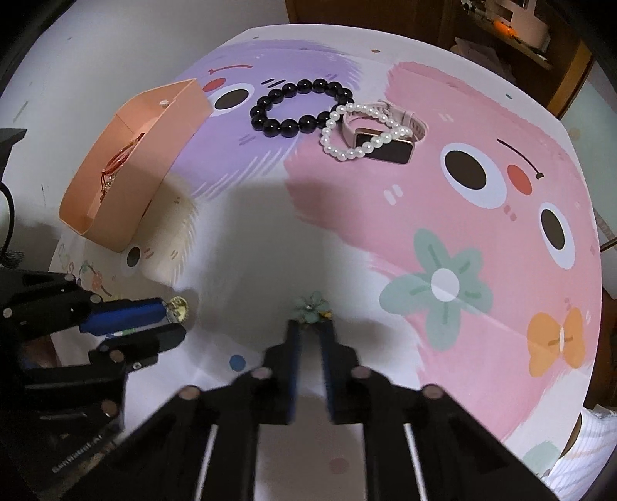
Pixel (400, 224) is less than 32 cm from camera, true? Yep
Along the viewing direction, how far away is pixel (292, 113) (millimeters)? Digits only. 180
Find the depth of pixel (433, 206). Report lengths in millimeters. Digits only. 142
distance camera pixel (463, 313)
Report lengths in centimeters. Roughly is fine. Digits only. 12
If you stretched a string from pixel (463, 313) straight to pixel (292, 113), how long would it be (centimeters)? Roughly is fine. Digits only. 21
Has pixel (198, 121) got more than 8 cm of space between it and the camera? Yep
